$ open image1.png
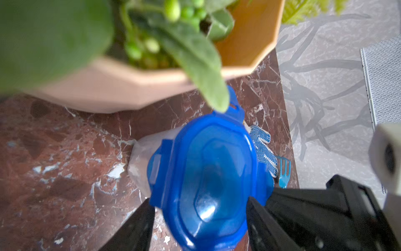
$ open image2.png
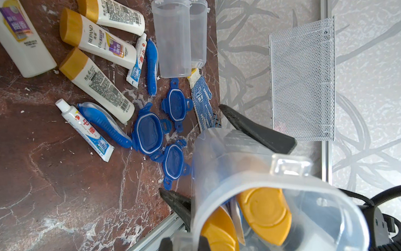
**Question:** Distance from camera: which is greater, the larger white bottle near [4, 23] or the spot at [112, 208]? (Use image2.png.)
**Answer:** The spot at [112, 208]

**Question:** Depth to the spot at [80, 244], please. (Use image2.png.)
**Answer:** 248mm

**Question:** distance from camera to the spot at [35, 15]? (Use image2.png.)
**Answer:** 225mm

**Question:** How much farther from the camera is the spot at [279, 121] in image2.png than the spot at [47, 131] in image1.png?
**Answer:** 544mm

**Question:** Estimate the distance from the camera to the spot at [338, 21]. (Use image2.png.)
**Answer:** 701mm

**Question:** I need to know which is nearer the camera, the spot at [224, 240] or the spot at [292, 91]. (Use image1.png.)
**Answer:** The spot at [224, 240]

